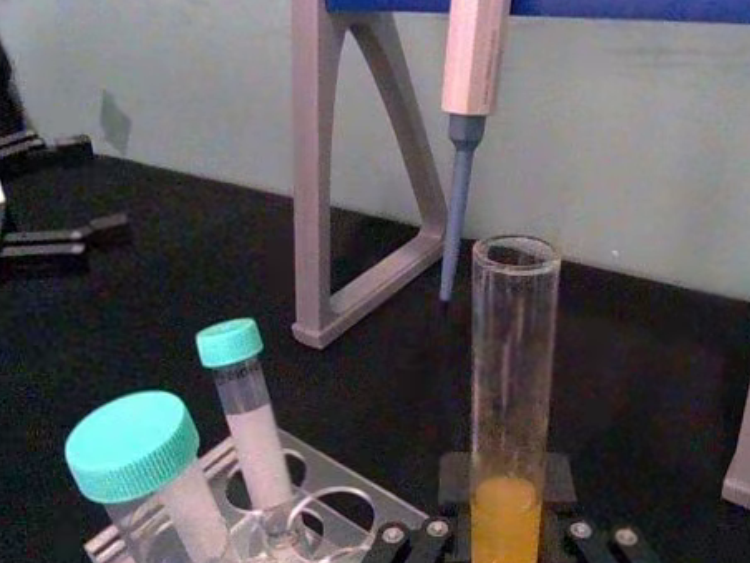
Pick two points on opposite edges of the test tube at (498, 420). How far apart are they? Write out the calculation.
True span ≈ 1.5 cm
Edge pixels: (472, 420), (546, 421)
Apparent span = √((546 − 472)² + (421 − 420)²) = 74 px
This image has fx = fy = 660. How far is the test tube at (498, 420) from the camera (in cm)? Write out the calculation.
Depth = focal length × true span ÷ apparent span = 660 × 1.5 ÷ 74 = 13.4 cm
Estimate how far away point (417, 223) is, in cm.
58.7
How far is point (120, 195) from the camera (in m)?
0.697
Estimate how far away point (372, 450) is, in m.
0.349
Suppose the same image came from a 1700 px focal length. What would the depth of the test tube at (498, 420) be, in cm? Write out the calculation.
Depth = focal length × true span ÷ apparent span = 1700 × 1.5 ÷ 74 = 34.5 cm
